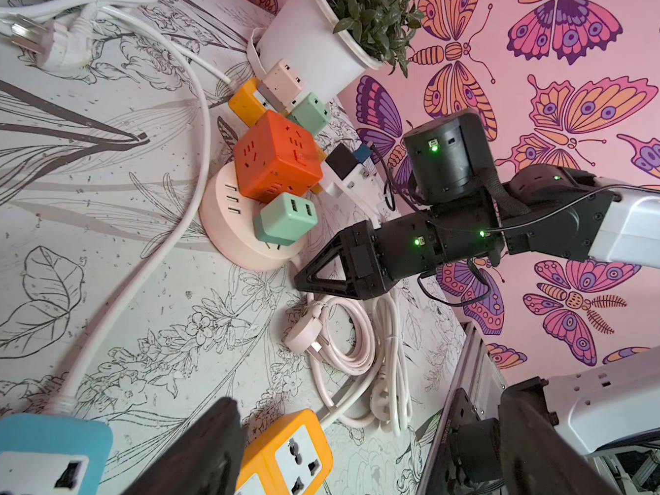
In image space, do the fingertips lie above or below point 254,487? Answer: Above
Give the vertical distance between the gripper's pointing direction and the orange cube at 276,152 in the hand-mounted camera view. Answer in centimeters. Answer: 1.1 cm up
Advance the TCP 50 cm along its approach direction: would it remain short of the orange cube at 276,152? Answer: No
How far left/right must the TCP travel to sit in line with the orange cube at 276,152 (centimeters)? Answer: 8.8 cm to the left
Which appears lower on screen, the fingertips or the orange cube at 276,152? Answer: The fingertips
